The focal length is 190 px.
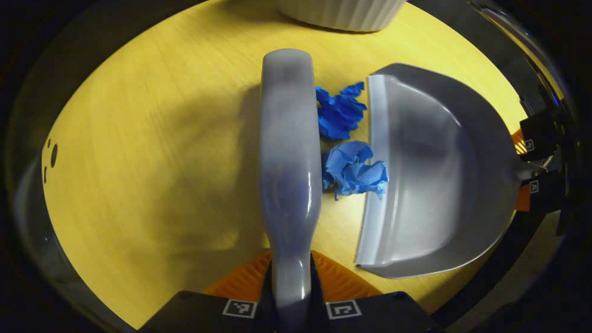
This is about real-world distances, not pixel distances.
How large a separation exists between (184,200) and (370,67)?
0.221 m

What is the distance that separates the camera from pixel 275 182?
0.084m

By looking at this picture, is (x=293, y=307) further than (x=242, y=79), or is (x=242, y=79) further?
(x=242, y=79)

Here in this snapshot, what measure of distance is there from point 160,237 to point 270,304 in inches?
5.04

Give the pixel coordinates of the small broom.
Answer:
[288,146]

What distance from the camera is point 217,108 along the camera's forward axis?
0.467ft

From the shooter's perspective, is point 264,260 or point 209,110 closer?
point 264,260

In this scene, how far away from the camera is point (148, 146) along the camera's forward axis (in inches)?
5.29

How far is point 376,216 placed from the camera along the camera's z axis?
14.6 centimetres

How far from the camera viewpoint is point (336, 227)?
0.467 ft

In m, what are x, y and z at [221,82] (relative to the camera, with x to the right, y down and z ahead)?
(-0.066, -0.085, 0.145)

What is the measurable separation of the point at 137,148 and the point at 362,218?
215 mm

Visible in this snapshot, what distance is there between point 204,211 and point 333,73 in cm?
17.5

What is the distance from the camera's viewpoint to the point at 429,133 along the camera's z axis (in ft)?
0.511

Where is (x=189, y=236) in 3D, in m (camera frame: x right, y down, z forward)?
(-0.089, 0.066, 0.131)

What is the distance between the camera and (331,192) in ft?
0.469

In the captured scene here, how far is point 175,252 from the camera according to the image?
0.420ft

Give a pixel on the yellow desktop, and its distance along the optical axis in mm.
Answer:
(150,158), 134 mm

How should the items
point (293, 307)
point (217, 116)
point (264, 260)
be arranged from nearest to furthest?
point (293, 307) < point (264, 260) < point (217, 116)
